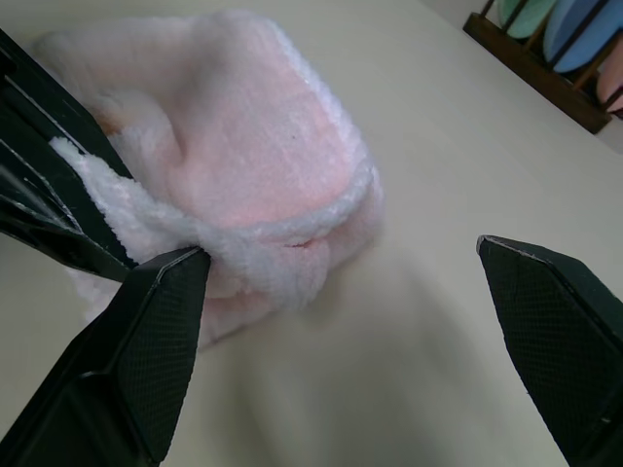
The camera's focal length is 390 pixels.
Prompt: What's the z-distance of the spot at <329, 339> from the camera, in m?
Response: The camera is 0.156 m from the spot at <329, 339>.

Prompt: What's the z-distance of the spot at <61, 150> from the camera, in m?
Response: The camera is 0.088 m from the spot at <61, 150>.

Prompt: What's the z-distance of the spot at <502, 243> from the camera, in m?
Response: The camera is 0.093 m from the spot at <502, 243>.

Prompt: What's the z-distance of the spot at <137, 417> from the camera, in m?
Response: The camera is 0.061 m from the spot at <137, 417>.

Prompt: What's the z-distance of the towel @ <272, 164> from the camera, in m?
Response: The camera is 0.146 m from the towel @ <272, 164>.

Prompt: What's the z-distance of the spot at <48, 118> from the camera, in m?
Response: The camera is 0.089 m from the spot at <48, 118>.

